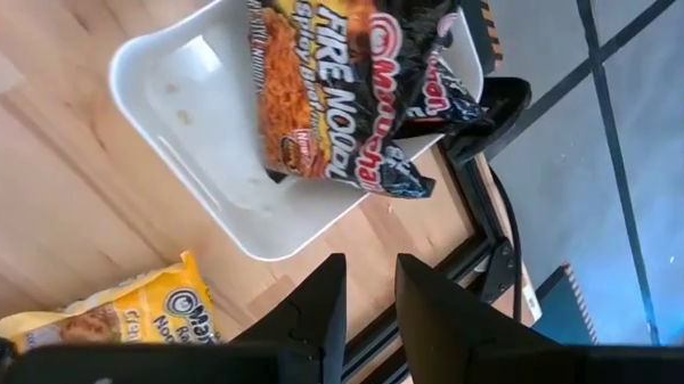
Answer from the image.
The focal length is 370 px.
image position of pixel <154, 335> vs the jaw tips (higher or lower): lower
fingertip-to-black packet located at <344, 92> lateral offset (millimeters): left by 7
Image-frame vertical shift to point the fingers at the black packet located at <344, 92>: up
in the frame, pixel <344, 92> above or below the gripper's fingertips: above
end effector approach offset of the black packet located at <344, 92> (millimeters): 108
